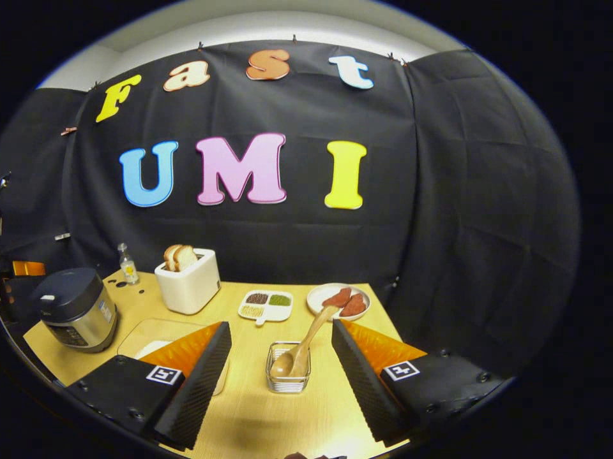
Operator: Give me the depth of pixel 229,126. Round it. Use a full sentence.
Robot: The estimated depth of pixel 229,126 from the camera is 69 centimetres.
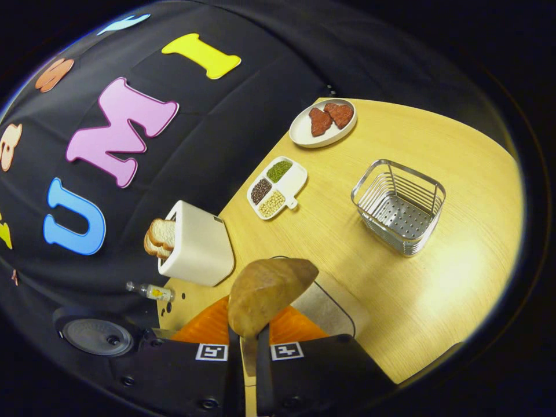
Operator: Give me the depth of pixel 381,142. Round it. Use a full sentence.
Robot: The estimated depth of pixel 381,142 from the camera is 31 centimetres.
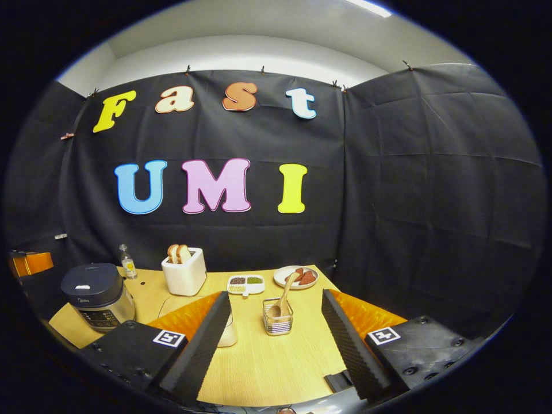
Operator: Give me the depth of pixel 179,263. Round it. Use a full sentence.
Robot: The estimated depth of pixel 179,263 from the camera is 60 centimetres.
